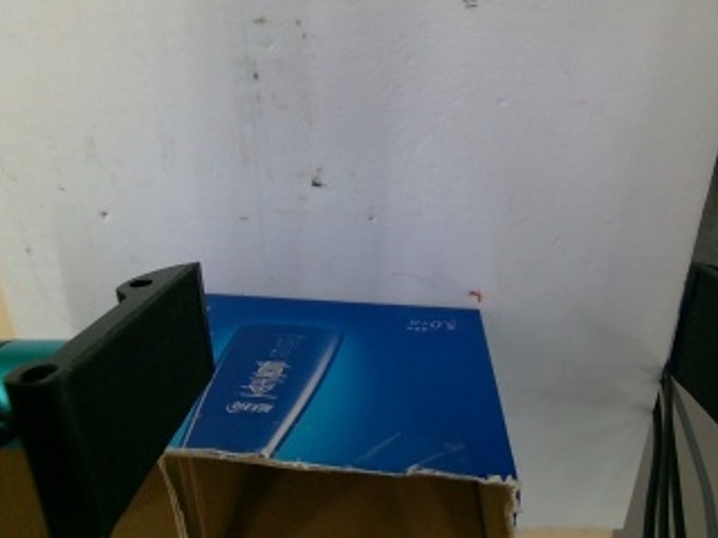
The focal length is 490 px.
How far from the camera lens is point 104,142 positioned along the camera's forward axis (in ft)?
1.11

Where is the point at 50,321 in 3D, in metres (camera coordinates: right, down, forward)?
(-0.238, 0.041, 0.395)

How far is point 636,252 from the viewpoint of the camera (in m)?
0.32

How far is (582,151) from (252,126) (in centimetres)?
21.4

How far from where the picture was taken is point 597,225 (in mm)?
319

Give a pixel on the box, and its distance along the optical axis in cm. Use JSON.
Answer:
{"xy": [371, 379], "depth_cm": 26.5}

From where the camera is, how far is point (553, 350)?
355 mm

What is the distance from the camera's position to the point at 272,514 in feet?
0.97

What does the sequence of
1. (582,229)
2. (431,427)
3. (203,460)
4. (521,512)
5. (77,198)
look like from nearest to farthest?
(431,427)
(203,460)
(582,229)
(77,198)
(521,512)

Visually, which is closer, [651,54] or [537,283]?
[651,54]

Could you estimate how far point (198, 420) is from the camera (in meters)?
0.23

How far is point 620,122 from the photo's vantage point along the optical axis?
294mm

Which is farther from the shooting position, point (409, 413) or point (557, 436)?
point (557, 436)

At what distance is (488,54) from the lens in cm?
29.0

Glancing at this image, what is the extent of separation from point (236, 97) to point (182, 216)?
0.09m

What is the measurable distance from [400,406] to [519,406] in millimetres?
175

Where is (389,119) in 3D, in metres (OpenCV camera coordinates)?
(0.020, -0.096, 0.311)

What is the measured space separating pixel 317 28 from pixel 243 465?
0.28 metres
